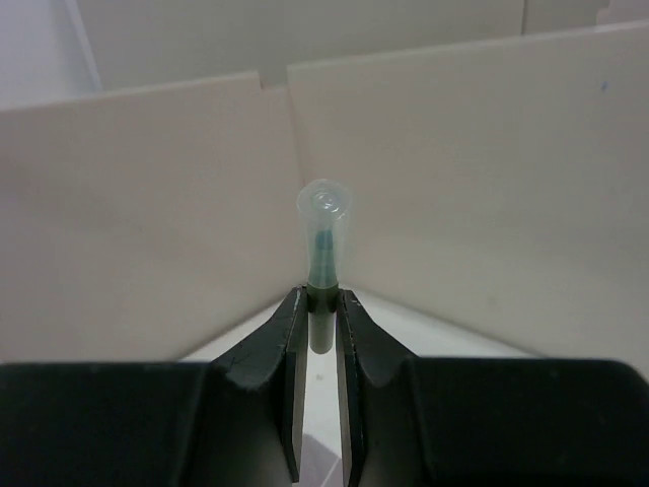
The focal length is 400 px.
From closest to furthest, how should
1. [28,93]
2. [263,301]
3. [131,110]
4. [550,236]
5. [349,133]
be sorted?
[550,236]
[131,110]
[349,133]
[263,301]
[28,93]

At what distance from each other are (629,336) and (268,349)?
0.722m

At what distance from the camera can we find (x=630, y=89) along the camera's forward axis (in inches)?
19.21

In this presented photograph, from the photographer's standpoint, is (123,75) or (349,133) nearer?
(349,133)

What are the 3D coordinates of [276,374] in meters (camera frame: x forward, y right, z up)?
(0.070, -0.008, -0.023)

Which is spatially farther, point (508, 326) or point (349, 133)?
point (349, 133)

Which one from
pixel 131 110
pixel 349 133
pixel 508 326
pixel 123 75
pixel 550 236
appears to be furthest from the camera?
pixel 123 75

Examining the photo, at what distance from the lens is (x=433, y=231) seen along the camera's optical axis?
0.796 metres

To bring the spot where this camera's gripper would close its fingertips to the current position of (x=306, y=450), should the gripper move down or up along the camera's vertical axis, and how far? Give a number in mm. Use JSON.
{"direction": "down", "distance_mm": 232}

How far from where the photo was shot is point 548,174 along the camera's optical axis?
59.7 centimetres

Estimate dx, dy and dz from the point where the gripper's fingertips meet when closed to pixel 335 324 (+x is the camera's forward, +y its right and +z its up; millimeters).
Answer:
(0, 5, -10)

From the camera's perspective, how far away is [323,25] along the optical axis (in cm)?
100.9

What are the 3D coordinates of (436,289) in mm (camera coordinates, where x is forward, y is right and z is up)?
(853, 247, -102)

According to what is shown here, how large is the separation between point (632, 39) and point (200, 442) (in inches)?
24.78

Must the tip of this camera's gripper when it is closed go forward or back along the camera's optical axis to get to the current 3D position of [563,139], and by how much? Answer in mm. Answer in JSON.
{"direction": "forward", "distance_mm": 414}

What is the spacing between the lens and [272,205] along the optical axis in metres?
0.980

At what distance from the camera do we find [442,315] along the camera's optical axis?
870mm

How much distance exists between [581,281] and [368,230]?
0.437 metres

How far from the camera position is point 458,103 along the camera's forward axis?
0.651 m

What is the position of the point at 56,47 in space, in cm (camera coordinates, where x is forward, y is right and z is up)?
(114.2, -76.6, 56.3)

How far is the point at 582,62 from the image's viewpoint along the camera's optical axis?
51.0 centimetres

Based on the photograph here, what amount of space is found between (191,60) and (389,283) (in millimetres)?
869

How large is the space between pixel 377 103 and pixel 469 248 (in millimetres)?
324

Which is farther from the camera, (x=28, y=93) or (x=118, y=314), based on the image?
(x=28, y=93)

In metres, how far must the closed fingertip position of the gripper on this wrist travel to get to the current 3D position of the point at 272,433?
0.090

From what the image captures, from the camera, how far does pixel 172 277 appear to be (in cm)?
84.0

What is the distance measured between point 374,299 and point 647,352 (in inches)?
19.98
